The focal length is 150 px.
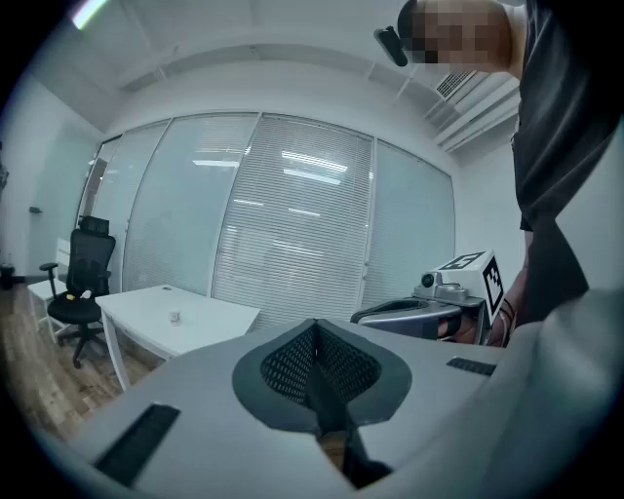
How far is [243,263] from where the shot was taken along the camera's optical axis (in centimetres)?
96.0

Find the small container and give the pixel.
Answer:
(175, 317)

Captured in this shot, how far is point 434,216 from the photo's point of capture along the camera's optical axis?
1.179 metres

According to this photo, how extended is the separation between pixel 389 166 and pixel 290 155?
88.1 centimetres

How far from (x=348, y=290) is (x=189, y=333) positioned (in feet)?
3.166

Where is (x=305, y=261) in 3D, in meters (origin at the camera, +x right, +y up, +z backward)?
(-0.054, -0.086, -1.016)

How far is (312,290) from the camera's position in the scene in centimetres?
100.7

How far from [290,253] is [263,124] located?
1175mm

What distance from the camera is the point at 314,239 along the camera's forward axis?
1032 mm

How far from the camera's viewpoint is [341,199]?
3.525ft

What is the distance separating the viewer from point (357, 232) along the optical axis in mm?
1073

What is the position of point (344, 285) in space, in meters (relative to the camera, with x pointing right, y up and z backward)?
(0.226, -0.260, -1.037)

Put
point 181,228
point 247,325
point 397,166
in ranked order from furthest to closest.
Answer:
point 397,166 > point 181,228 > point 247,325

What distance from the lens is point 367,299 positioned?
1.046m

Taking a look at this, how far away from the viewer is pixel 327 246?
104.0 centimetres

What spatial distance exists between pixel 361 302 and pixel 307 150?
127.0 cm

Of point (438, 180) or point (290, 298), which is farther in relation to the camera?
point (438, 180)

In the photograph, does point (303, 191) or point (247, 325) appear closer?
point (247, 325)
